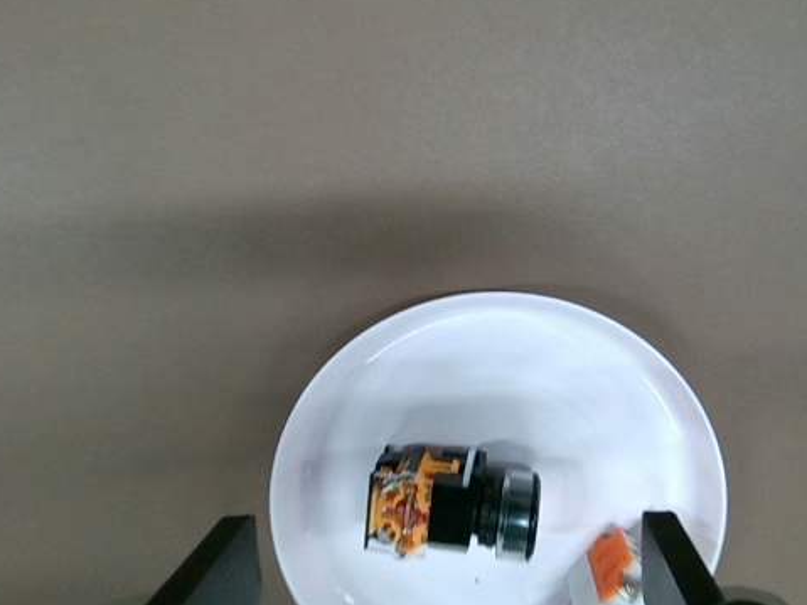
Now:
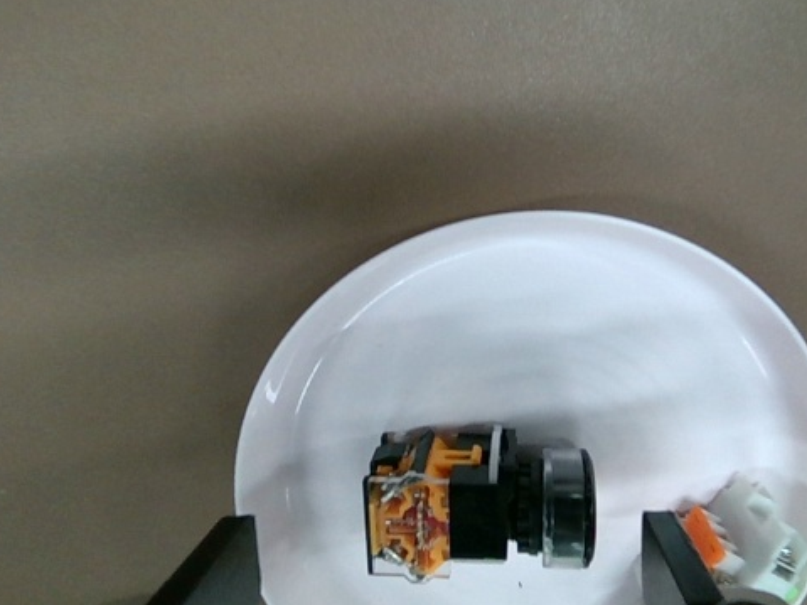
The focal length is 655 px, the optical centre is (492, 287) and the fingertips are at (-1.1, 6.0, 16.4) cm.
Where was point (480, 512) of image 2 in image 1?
[453, 508]
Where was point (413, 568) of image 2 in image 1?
[398, 547]
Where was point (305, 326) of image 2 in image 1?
[340, 358]
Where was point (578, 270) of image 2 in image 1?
[545, 338]
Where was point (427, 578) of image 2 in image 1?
[407, 557]
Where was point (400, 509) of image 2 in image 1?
[394, 500]
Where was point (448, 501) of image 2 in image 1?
[431, 497]
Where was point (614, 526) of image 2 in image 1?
[554, 541]
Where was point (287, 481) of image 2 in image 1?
[309, 475]
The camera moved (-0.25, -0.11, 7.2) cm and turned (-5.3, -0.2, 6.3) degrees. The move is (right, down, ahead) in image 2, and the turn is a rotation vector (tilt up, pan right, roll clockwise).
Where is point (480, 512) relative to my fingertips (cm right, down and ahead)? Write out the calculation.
Match in image 1: (453, 508)
Lens distortion: small
Corrected for the turn = (453, 508) rotated by (5.3, 0.2, -6.3) degrees = (477, 445)
Disparity in y = 445 - 512 = -67 px
Pixels from centre = 445 - 287 = 158 px
Depth = (focal length * move down - pixels from centre * move ahead) / disparity = (655 * (-0.11) - 158 * 7.2) / (-67) = (-72.05 - 1137.6) / (-67) = -1209.65 / (-67) = 18.1 cm
Right of the camera = (x - centre x) * depth / focal length = (480 - 492) * 18.1 / 655 = -0.3 cm
Down from the camera = (y - centre y) * depth / focal length = (512 - 287) * 18.1 / 655 = 6.2 cm
From the fingertips = (right, down, depth) - fingertips = (-0.3, 6.2, 18.1) - (-1.1, 6.0, 16.4) = (0.8, 0.2, 1.7) cm
Between the fingers? no
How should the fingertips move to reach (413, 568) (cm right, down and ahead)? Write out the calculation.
Match in image 1: (398, 547)
Lens distortion: small
Corrected for the turn = (398, 547) rotated by (5.3, 0.2, -6.3) degrees = (428, 487)
Disparity in y = 487 - 568 = -81 px
Pixels from centre = 487 - 287 = 200 px
Depth = (focal length * move down - pixels from centre * move ahead) / disparity = (655 * (-0.11) - 200 * 7.2) / (-81) = (-72.05 - 1440) / (-81) = -1512.05 / (-81) = 18.7 cm
Right of the camera = (x - centre x) * depth / focal length = (413 - 492) * 18.7 / 655 = -2.3 cm
Down from the camera = (y - centre y) * depth / focal length = (568 - 287) * 18.7 / 655 = 8.0 cm
From the fingertips = (right, down, depth) - fingertips = (-2.3, 8.0, 18.7) - (-1.1, 6.0, 16.4) = (-1.2, 2.0, 2.3) cm
Between the fingers? no
